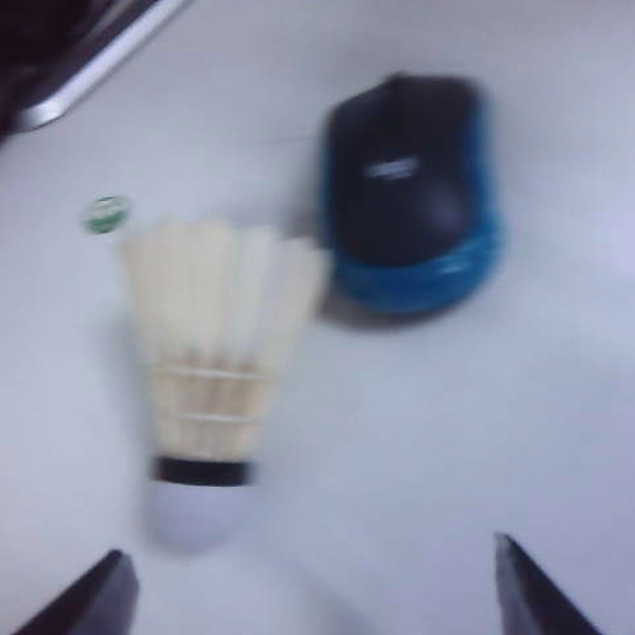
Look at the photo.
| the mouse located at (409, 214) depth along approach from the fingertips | 0.098 metres |
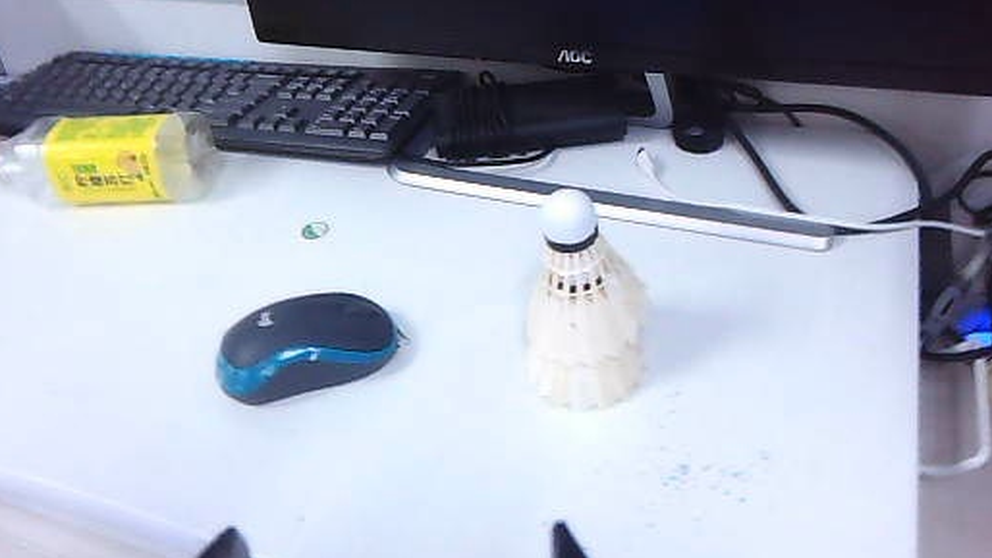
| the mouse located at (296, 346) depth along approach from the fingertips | 0.286 metres |
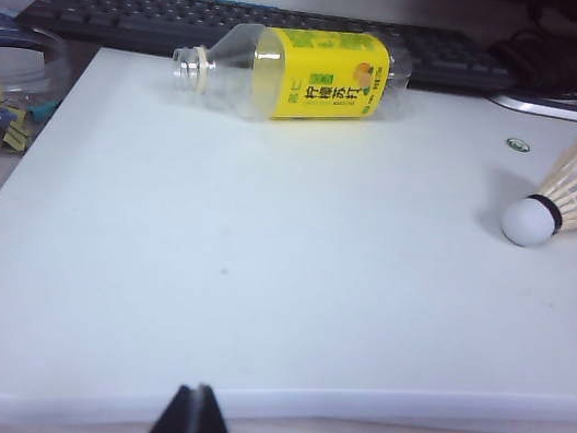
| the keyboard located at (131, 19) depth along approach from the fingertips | 0.397 metres |
